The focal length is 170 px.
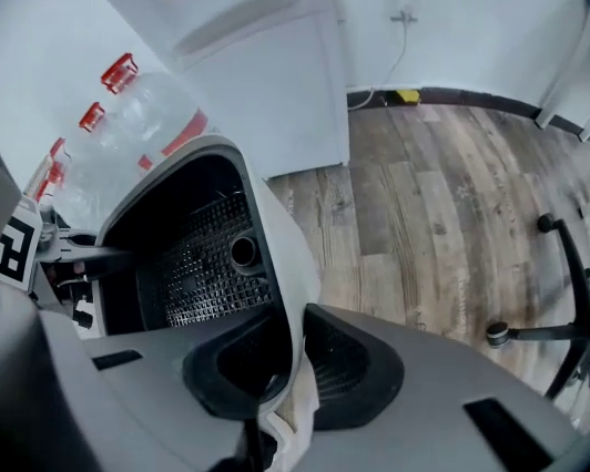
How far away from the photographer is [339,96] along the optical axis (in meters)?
0.25

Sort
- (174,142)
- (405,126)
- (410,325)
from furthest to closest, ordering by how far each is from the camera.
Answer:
(405,126), (174,142), (410,325)

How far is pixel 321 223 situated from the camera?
455 mm

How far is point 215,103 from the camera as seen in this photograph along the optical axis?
254mm

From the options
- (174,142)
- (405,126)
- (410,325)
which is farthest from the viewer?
(405,126)

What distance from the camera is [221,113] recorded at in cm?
27.9

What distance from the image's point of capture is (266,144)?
376mm

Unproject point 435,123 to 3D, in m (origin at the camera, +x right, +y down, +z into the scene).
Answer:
(0.509, -0.397, 0.416)

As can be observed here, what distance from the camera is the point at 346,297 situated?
1.288ft

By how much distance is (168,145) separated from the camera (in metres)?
0.38

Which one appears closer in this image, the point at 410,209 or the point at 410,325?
the point at 410,325

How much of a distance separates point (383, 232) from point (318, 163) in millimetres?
259

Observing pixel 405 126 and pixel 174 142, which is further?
pixel 405 126

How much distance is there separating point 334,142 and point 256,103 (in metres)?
0.20

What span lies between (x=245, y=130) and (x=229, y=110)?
0.202 ft

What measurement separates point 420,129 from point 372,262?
0.50 meters

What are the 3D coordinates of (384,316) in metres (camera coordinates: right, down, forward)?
(0.215, 0.198, 0.360)

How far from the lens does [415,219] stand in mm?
388

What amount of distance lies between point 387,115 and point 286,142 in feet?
1.38

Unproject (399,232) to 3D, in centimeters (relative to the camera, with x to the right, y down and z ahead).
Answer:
(27.2, -0.7, 39.2)

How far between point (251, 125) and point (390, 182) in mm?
401

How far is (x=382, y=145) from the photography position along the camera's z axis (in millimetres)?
453

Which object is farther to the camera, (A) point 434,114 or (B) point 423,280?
(A) point 434,114
